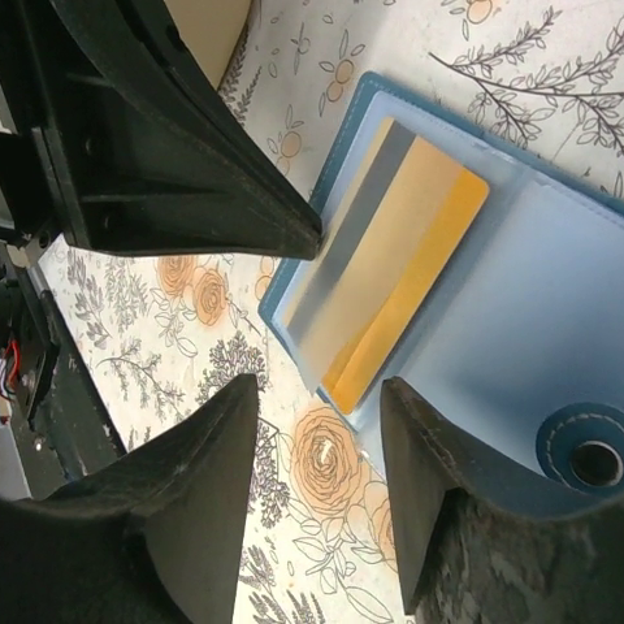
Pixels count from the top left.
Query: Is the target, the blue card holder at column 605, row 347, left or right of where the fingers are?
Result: Right
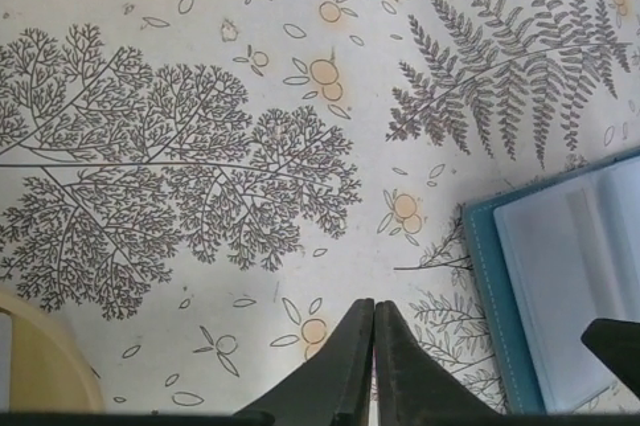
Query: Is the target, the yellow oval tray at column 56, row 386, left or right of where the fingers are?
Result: Left
